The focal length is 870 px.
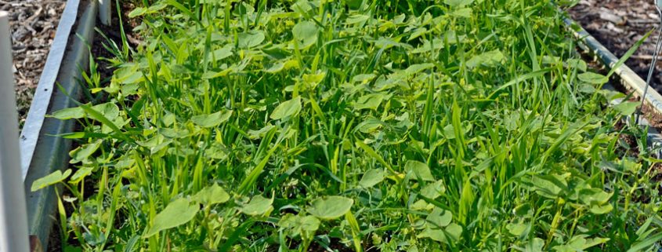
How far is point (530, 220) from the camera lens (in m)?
2.20

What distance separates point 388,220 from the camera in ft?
7.61

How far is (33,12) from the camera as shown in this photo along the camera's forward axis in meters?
3.89

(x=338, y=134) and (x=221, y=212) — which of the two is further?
(x=338, y=134)

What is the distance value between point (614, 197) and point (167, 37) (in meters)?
1.53

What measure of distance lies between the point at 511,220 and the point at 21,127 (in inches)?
67.5

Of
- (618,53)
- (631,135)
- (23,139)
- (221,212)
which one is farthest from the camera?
(618,53)

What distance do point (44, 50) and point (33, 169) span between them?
121cm

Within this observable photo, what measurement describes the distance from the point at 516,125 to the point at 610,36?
7.78 ft

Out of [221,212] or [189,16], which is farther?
[189,16]

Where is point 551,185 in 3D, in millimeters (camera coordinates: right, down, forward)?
(551, 149, 2168)

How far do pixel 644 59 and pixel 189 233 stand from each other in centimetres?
301

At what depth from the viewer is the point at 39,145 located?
2.62m

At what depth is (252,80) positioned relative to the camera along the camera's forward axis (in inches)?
113

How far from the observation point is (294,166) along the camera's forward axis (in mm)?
2428

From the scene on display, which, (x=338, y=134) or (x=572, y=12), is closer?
(x=338, y=134)

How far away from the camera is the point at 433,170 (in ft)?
8.01

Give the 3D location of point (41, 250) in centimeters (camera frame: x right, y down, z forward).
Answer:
(-69, 30, 206)

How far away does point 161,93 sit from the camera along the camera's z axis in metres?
2.66

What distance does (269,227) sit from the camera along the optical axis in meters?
2.31

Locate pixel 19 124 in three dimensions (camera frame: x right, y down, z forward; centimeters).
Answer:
(-108, -1, 300)

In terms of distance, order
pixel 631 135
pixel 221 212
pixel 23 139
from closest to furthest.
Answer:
1. pixel 221 212
2. pixel 23 139
3. pixel 631 135

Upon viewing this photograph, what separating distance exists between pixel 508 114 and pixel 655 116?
37.2 inches
